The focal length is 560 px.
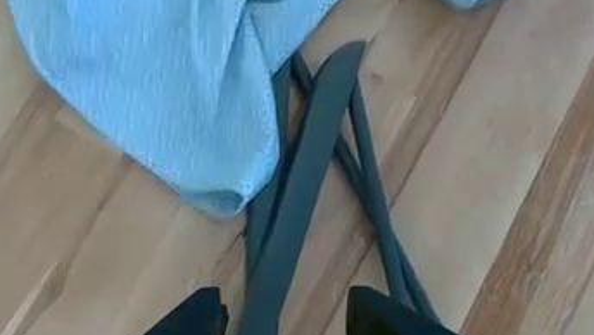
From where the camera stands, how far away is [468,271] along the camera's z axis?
13.42 inches

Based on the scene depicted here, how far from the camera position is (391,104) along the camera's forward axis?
349 mm

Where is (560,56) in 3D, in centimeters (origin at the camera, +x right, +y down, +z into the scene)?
(16.5, -6.9, 37.9)

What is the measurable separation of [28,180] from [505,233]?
28.1 cm

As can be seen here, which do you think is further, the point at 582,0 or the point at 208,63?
the point at 582,0

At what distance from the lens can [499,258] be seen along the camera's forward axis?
0.35 m

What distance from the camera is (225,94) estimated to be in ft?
1.01

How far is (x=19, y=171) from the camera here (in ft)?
0.97

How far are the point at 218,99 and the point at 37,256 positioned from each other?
0.13 metres

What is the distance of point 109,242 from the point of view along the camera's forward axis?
0.30 metres

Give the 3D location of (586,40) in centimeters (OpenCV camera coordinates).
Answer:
(18.3, -8.0, 38.4)

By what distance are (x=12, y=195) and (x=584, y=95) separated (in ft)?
1.16

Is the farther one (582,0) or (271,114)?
(582,0)

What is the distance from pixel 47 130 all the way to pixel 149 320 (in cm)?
12.1

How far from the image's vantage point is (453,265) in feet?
1.11

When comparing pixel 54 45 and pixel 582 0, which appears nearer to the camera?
pixel 54 45

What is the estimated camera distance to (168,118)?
30.9 cm

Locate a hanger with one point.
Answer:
(285, 265)
